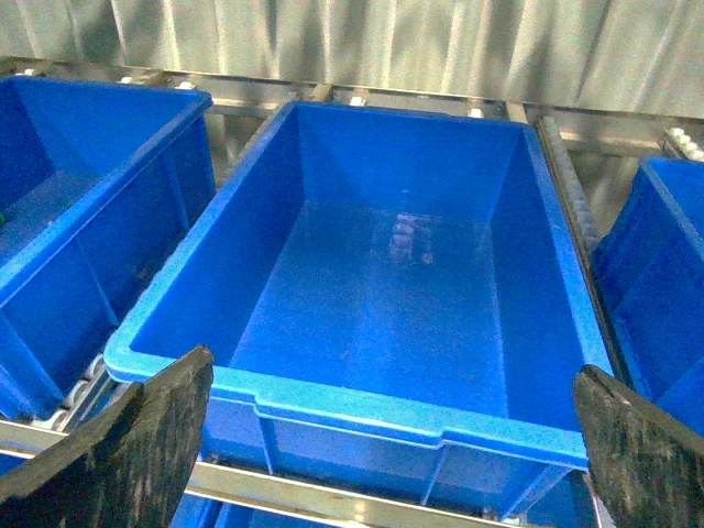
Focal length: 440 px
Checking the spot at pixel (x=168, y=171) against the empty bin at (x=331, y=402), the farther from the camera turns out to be the spot at pixel (x=168, y=171).
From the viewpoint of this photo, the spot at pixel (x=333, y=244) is 67.1 cm away.
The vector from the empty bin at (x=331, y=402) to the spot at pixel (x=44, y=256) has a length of 29.3 cm.
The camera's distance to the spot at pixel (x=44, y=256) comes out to 38.0 cm.
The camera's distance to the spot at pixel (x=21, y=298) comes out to 36.8 cm.
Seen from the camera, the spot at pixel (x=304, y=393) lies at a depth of 27.7 cm.
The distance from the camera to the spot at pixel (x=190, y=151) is 61.3 cm.
